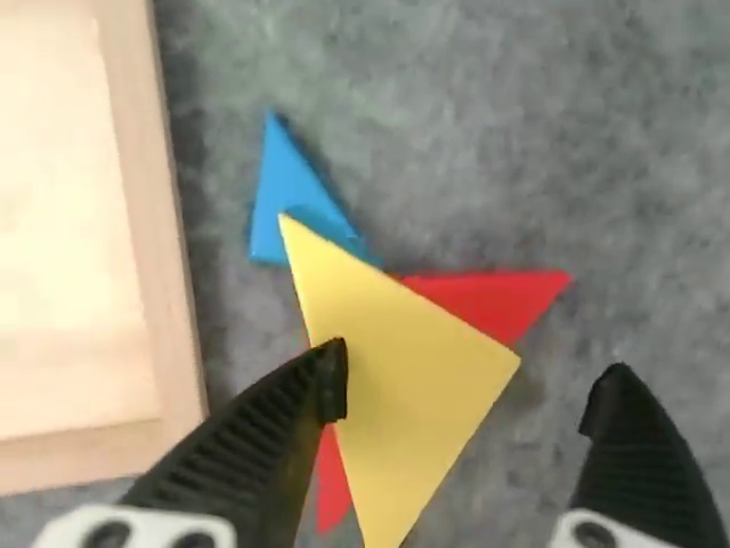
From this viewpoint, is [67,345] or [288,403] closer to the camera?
[288,403]

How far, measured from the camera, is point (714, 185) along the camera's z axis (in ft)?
0.46

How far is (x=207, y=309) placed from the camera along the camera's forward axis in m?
0.13

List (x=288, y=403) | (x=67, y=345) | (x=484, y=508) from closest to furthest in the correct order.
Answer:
1. (x=288, y=403)
2. (x=67, y=345)
3. (x=484, y=508)

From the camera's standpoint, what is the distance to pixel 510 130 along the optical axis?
129 mm

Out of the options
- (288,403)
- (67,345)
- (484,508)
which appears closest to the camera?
(288,403)

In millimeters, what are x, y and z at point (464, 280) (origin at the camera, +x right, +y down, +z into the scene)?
(27, 3, 132)

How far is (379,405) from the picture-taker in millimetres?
134

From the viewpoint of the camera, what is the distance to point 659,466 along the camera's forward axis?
0.09m

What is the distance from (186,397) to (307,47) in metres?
0.09

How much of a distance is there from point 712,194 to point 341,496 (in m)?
0.13

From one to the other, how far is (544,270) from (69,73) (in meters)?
0.12

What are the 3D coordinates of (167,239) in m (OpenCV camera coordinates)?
(-0.043, -0.007, 0.116)

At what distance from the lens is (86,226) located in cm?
12.0

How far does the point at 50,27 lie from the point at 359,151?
0.07 meters

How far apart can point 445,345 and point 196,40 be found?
0.09m

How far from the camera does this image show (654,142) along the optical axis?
0.13 metres

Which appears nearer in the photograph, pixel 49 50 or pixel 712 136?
pixel 49 50

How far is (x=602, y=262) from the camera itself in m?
0.14

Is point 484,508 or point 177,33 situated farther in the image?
point 484,508

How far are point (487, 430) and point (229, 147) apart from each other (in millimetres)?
102

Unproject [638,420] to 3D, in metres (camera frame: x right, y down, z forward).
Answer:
(0.052, 0.028, 0.097)

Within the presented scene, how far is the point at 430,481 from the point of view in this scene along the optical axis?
140 mm
